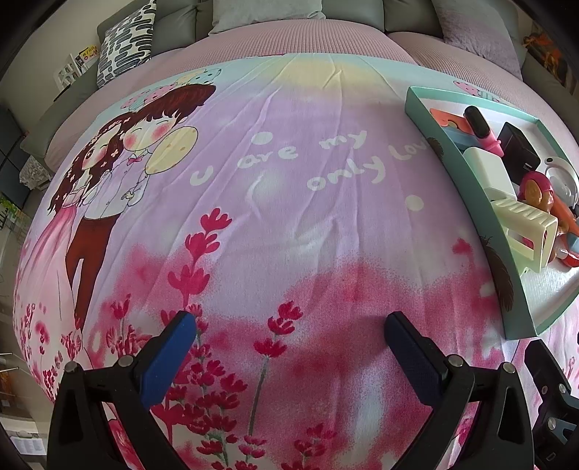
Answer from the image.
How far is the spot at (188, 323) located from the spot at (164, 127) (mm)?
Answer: Around 231 mm
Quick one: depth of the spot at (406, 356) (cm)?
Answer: Around 7.8 cm
